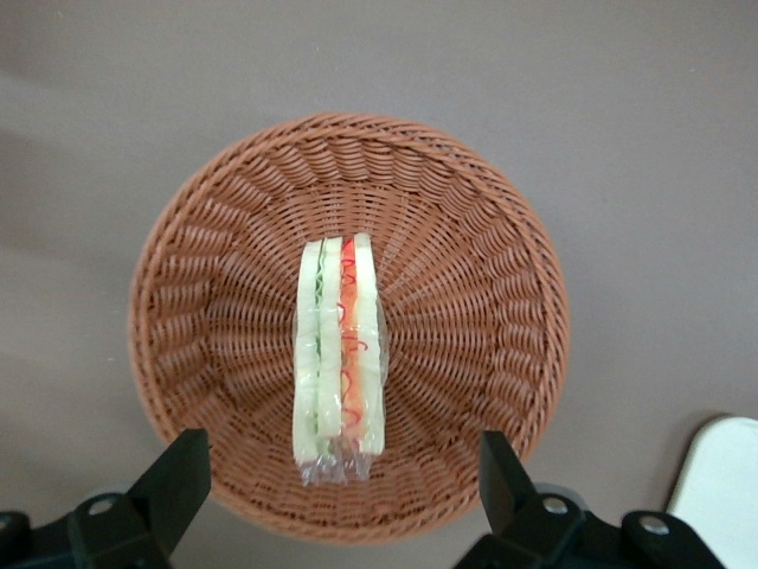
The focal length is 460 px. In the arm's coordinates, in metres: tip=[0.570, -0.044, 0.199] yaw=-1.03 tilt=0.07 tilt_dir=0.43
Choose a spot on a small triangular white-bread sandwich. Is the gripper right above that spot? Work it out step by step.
Small triangular white-bread sandwich: pixel (334, 365)
Where the gripper would land: (358, 366)
Offset right in the picture ≈ -0.013 m
Offset up in the picture ≈ 0.001 m
Picture right, in the arm's axes = (cos(yaw), sin(yaw)) = (cos(-1.03), sin(-1.03)) = (0.515, -0.857)
Picture up, in the arm's axes = (-sin(yaw), cos(yaw)) = (0.857, 0.515)
Move = offset right × picture right + offset up × picture up = -0.013 × (0.515, -0.857) + 0.001 × (0.857, 0.515) = (-0.006, 0.012) m
Goal = tip + move = (0.570, -0.044) + (-0.006, 0.012) = (0.564, -0.032) m
Length of the move = √((-0.006)² + 0.012²) = 0.013 m
Lined up (within 0.02 m)? 0.013 < 0.02, so yes
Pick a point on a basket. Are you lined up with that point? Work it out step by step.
Basket: pixel (475, 309)
Where the gripper would land: (358, 366)
Offset right in the picture ≈ 0.084 m
Offset up in the picture ≈ 0.020 m
Picture right, in the arm's axes = (cos(yaw), sin(yaw)) = (cos(-1.03), sin(-1.03)) = (0.515, -0.857)
Picture up, in the arm's axes = (-sin(yaw), cos(yaw)) = (0.857, 0.515)
Move = offset right × picture right + offset up × picture up = 0.084 × (0.515, -0.857) + 0.020 × (0.857, 0.515) = (0.060, -0.062) m
Goal = tip + move = (0.570, -0.044) + (0.060, -0.062) = (0.630, -0.106) m
Length of the move = √(0.060² + (-0.062)²) = 0.086 m
Lined up (within 0.02 m)? 0.086 ≥ 0.02, so no
